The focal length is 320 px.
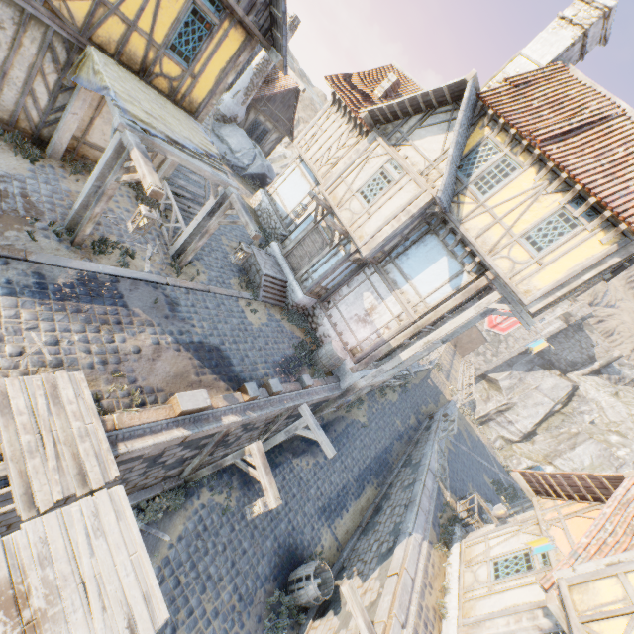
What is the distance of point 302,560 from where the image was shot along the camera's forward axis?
420 inches

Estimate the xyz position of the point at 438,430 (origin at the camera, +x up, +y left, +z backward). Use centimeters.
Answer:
(-647, -693, -1809)

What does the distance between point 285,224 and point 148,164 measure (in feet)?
35.6

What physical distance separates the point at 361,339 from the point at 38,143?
1163 cm

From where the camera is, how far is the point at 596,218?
8.73m

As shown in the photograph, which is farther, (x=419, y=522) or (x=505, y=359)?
(x=505, y=359)

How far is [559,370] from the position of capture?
133ft

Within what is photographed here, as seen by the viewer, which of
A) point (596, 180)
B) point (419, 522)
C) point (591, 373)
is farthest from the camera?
point (591, 373)

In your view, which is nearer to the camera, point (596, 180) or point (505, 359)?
point (596, 180)

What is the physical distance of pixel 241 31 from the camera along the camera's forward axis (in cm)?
861

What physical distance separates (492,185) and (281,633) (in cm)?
1464

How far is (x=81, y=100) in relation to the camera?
7.90 m

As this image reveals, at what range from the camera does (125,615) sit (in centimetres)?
418

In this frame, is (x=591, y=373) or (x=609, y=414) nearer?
(x=609, y=414)

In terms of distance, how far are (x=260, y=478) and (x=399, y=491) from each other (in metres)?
8.80

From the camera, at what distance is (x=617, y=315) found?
67.6 metres

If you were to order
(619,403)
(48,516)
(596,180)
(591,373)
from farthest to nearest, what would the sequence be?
(591,373), (619,403), (596,180), (48,516)

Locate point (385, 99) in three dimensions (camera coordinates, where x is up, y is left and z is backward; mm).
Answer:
(9994, -3164, -14570)

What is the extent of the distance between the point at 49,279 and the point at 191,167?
398 centimetres

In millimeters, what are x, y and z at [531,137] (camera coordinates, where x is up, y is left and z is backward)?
(5300, -6322, -9344)

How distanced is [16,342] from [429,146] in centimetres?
1252

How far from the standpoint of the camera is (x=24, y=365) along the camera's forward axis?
208 inches

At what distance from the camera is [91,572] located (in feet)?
13.7
